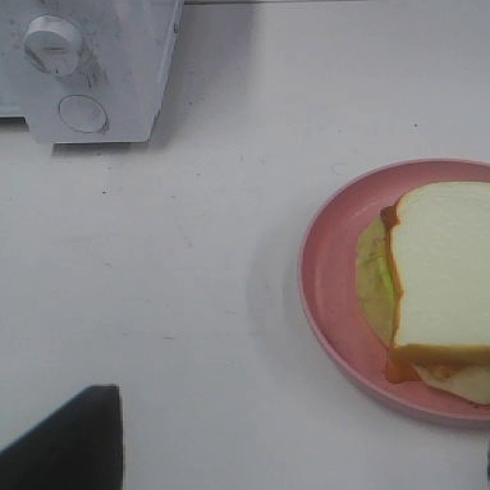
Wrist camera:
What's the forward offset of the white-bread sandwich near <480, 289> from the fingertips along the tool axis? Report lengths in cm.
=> 23.3 centimetres or so.
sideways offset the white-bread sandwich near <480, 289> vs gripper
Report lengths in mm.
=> Around 104 millimetres right.
